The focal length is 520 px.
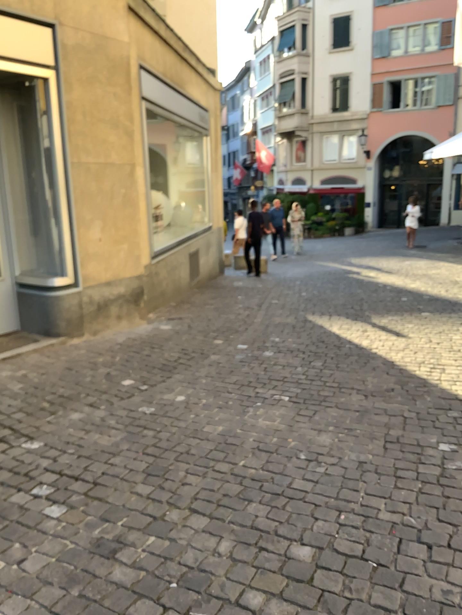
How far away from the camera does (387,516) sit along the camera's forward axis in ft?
7.35

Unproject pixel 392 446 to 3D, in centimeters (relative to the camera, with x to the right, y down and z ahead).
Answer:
(90, 81, 289)

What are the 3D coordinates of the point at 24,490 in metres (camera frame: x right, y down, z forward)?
(-0.97, 0.89, 2.44)

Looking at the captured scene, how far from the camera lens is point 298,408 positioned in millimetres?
3434

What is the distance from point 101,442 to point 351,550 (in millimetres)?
1516

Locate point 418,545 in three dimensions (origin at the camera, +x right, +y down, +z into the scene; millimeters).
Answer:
(748, 972, 2061)

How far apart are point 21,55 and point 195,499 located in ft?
12.8

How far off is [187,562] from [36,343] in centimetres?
335

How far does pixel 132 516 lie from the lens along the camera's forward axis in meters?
2.23

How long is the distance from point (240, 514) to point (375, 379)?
6.80ft

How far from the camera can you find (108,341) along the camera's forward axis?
16.3ft

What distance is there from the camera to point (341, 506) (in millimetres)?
2307

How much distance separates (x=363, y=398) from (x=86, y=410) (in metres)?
1.87

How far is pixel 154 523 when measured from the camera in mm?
2182

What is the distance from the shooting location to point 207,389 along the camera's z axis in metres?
3.78

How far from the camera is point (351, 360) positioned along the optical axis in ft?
14.7

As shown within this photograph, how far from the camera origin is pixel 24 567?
1929 millimetres

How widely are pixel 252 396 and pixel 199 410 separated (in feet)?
1.47
